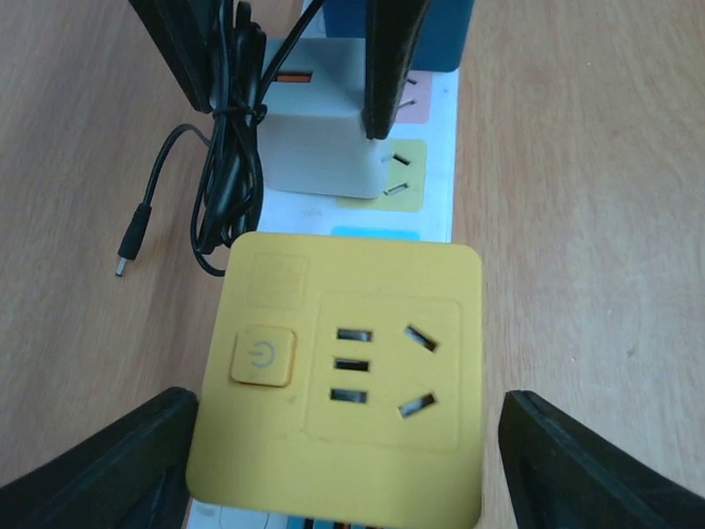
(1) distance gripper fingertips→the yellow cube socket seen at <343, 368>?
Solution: 1.3 cm
